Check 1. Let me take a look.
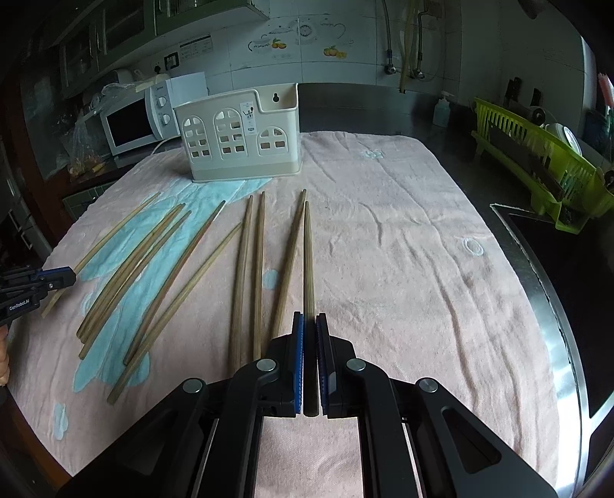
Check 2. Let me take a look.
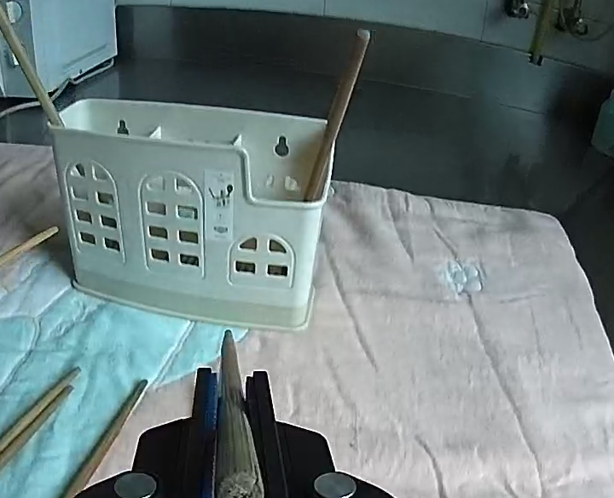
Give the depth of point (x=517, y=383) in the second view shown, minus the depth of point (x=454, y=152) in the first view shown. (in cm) -13.9 centimeters
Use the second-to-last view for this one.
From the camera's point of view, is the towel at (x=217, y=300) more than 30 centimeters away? No
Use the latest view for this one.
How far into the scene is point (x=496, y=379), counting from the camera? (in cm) Around 36.5 centimeters
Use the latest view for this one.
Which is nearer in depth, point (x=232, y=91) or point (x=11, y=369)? Point (x=11, y=369)
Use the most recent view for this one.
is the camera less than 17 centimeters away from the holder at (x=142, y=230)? No
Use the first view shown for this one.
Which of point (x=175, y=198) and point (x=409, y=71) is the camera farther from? Point (x=409, y=71)
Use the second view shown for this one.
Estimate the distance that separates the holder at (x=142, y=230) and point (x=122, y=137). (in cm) Around 7.0 centimeters
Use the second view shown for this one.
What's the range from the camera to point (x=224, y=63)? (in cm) Around 104.9 centimeters
